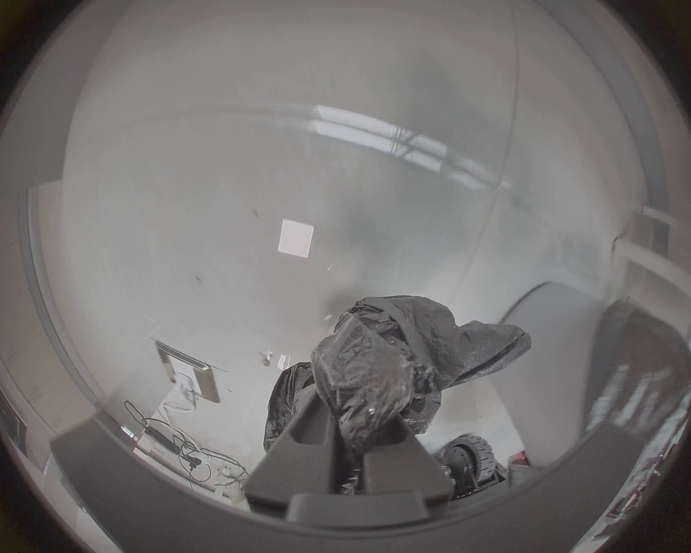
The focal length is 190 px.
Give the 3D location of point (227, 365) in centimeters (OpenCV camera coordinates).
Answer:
(-18.5, 14.1, 24.6)

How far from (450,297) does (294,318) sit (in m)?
0.187

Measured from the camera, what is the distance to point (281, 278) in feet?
0.641

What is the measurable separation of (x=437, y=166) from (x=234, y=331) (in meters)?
0.304

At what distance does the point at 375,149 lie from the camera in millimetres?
150

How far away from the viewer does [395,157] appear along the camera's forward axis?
0.152 meters

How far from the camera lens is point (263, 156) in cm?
15.1

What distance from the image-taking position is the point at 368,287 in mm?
196

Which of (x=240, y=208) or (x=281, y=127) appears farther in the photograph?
(x=240, y=208)

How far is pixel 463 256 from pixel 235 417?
51.2 cm

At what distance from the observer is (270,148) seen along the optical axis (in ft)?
0.490

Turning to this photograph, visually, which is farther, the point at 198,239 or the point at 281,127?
the point at 198,239

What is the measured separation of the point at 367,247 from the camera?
182 mm

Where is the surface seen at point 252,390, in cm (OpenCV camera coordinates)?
(-15.7, 19.2, 26.4)

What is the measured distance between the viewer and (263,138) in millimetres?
145

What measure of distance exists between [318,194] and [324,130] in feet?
0.205

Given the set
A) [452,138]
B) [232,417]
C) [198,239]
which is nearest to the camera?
[452,138]

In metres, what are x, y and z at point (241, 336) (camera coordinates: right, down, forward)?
(-0.140, 0.081, 0.225)

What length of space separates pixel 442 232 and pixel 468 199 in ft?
0.146

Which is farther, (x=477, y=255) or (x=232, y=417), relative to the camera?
(x=232, y=417)

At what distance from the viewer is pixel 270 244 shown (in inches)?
7.17

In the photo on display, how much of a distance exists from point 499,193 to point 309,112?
213 millimetres

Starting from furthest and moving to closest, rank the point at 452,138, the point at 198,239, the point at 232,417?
the point at 232,417, the point at 198,239, the point at 452,138
